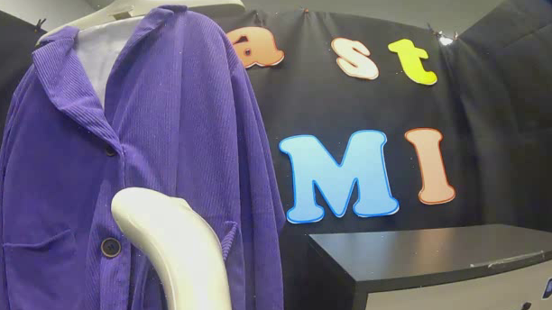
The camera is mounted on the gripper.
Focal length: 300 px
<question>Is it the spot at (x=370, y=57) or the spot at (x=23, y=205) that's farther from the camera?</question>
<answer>The spot at (x=370, y=57) is the more distant one.</answer>
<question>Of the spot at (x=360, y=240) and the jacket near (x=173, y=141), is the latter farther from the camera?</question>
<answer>no</answer>
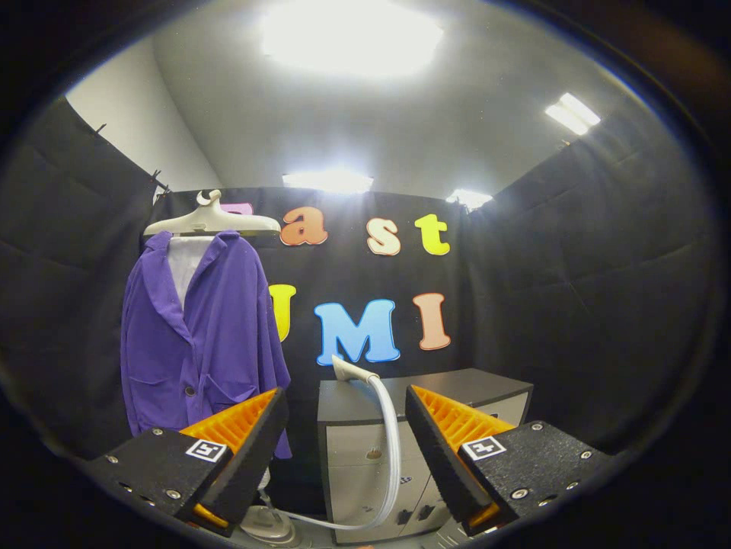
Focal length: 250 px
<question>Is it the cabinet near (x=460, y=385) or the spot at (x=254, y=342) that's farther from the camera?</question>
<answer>The cabinet near (x=460, y=385) is the more distant one.</answer>
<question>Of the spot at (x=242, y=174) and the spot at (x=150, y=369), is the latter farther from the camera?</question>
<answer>no</answer>
